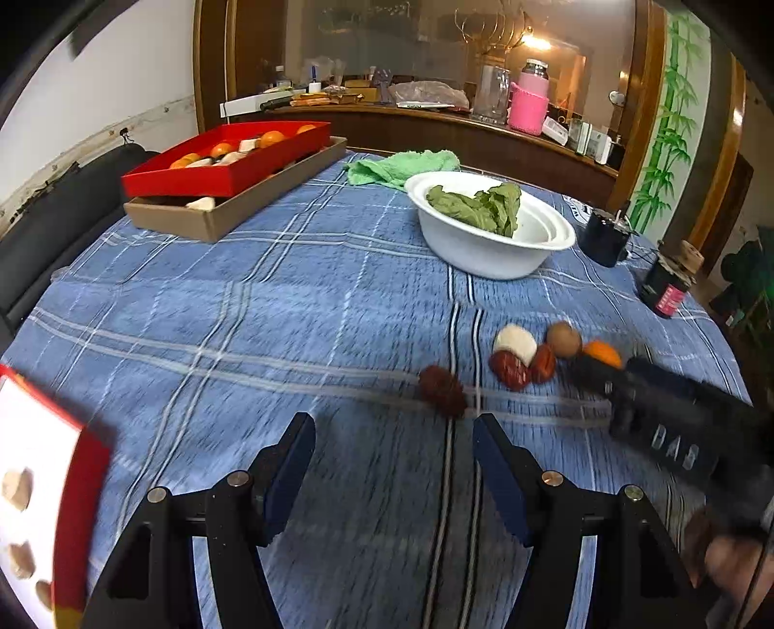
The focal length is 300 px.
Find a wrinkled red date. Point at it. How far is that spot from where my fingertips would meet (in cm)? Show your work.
Where the fingertips would meet: pixel (388, 420), depth ≈ 13.1 cm
Wrinkled red date: pixel (441, 391), depth ≈ 14.5 cm
Forward = object depth − fingertip depth = 14.5 − 13.1 = 1.4 cm
Right of the fingertips ≈ 2.6 cm
Down from the fingertips ≈ -1.1 cm
Total distance = √(forward² + right² + down²) = √(1.4² + 2.6² + (-1.1)²) = 3.2 cm
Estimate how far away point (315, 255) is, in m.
0.233
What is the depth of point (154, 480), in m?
0.105
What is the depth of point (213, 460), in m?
0.119
